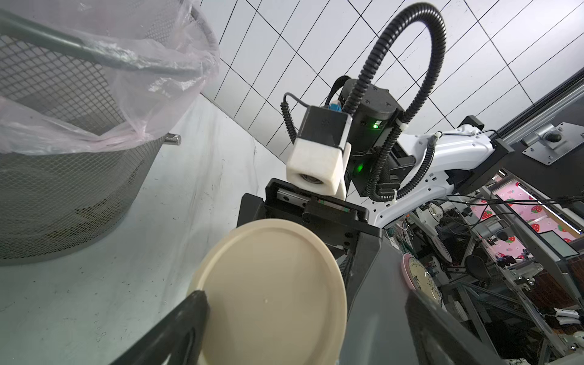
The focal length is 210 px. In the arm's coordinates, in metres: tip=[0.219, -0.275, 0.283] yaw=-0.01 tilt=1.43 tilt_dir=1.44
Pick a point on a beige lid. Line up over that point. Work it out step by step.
Beige lid: pixel (268, 276)
Spot straight below the gripper: (287, 309)
Gap right in the picture: about -0.012 m
Gap up in the picture: about 0.012 m
Picture right, in the arm's axes = (cos(yaw), sin(yaw)) = (cos(-0.01), sin(-0.01)) = (1.000, -0.010)
Picture up, in the arm's axes = (-sin(yaw), cos(yaw)) = (0.010, 1.000)
Move = gap right * picture right + gap up * picture up = -0.012 * (1.000, -0.010) + 0.012 * (0.010, 1.000) = (-0.012, 0.012) m
New position = tip + move = (0.219, -0.275) + (-0.012, 0.012) = (0.207, -0.263) m
Distance to move = sqrt((-0.012)^2 + 0.012^2) = 0.017 m
Lined up to begin with (within 0.02 m)? 0.017 < 0.02, so yes
